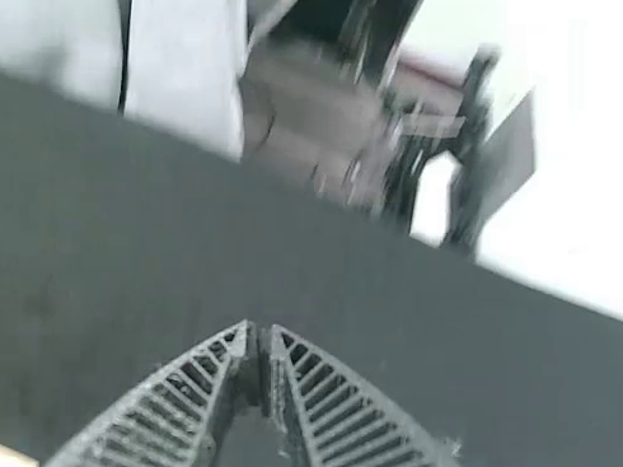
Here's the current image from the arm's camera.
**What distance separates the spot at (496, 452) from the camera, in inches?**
About 16.7in from the camera.

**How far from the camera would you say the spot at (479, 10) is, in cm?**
Roughly 160.5cm.

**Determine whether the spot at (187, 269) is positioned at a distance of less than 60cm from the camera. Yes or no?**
Yes.

